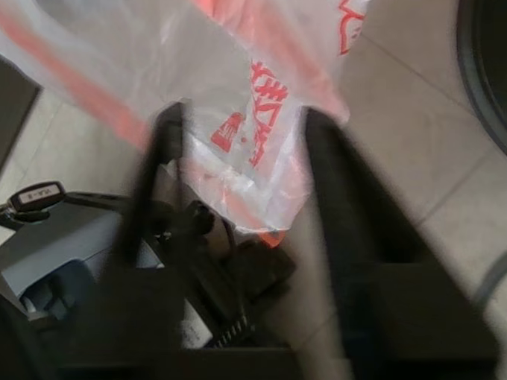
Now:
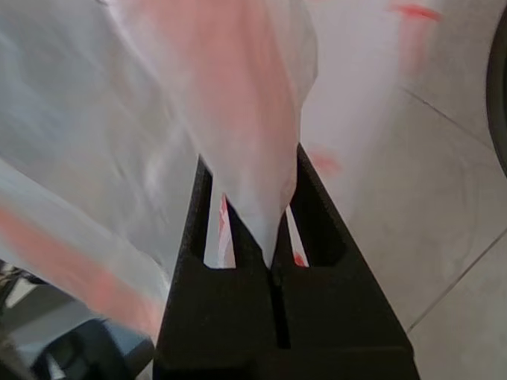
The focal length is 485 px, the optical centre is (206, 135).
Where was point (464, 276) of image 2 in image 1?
[426, 221]
